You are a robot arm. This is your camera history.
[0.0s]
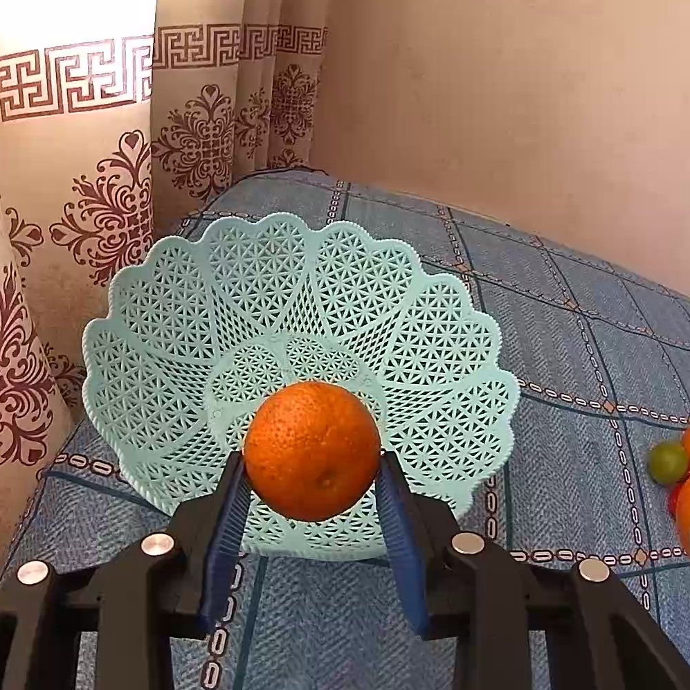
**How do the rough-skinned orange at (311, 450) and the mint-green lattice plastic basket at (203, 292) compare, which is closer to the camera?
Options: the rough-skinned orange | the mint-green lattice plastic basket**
the rough-skinned orange

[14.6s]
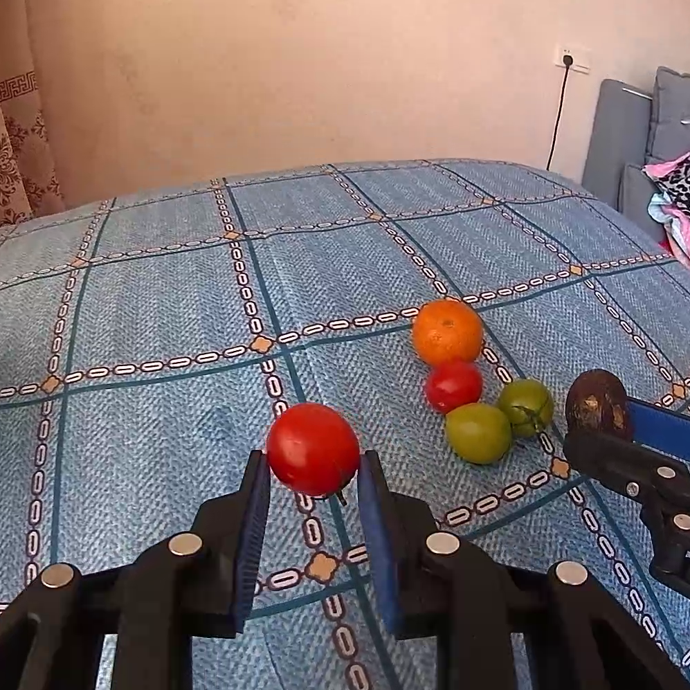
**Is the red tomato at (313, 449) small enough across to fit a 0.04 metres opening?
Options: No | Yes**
Yes

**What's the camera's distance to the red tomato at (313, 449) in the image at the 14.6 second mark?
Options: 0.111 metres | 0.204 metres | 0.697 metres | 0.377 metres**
0.111 metres

